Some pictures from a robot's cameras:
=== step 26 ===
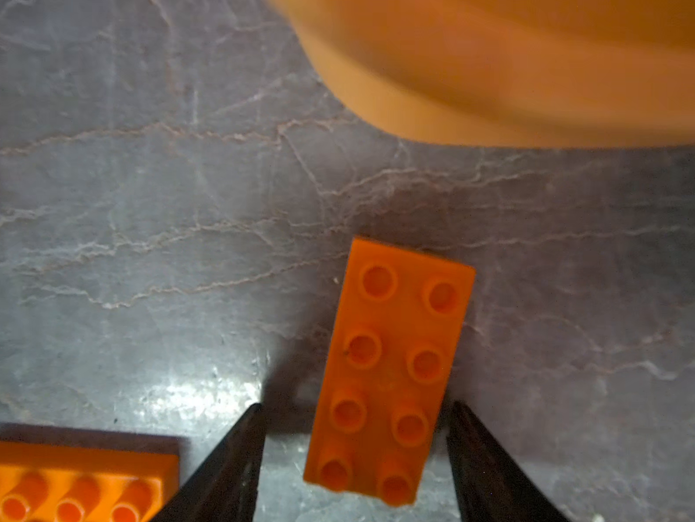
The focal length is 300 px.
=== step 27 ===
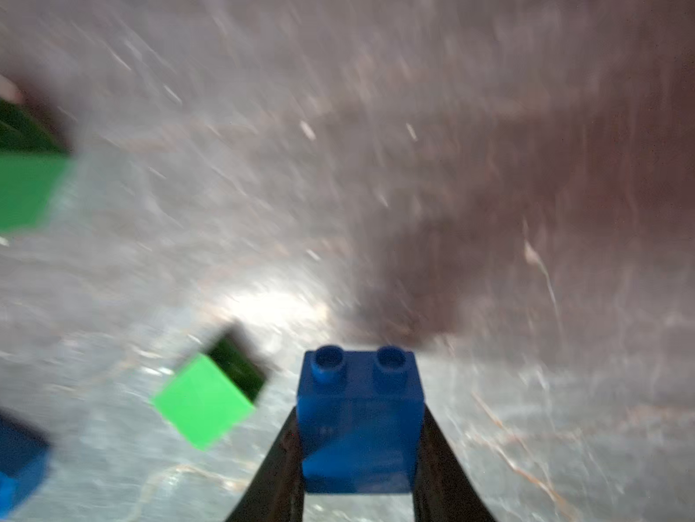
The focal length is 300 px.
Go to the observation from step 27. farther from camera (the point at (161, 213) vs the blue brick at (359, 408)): the point at (161, 213)
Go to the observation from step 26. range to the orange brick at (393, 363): 7.6 cm
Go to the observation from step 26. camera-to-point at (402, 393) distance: 7.7 cm
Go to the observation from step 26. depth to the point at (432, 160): 8.7 cm
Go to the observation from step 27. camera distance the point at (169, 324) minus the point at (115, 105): 2.3 cm
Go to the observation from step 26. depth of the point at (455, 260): 9.2 cm
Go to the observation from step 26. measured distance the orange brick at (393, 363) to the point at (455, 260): 3.7 cm
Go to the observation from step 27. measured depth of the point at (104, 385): 15.5 cm
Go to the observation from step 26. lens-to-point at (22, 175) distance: 9.1 cm
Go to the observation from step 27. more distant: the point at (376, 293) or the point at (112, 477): the point at (112, 477)
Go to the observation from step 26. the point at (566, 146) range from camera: 8.6 cm
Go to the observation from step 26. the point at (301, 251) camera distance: 9.2 cm
